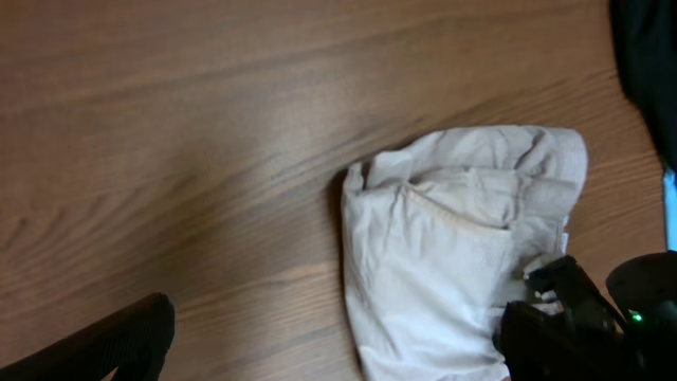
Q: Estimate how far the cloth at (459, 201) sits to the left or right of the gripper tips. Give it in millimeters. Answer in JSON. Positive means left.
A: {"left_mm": -123}
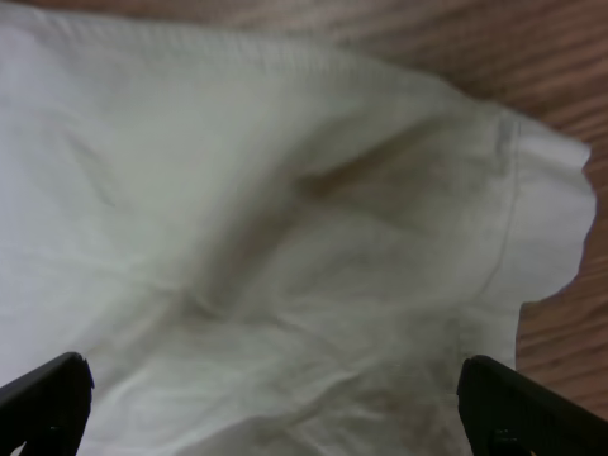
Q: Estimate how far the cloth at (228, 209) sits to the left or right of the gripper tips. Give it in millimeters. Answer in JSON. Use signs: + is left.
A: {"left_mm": 21}
